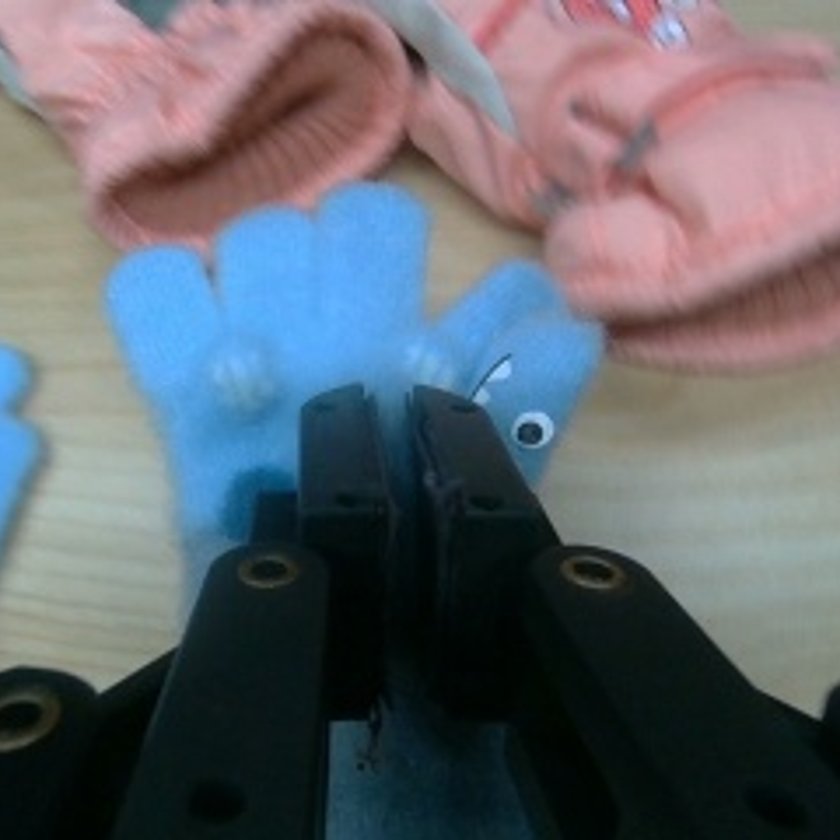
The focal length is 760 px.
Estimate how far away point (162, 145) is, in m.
0.192
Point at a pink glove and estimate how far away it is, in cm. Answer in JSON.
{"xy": [225, 113], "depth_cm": 19.2}
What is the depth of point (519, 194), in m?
0.198
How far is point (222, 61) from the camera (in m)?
0.194
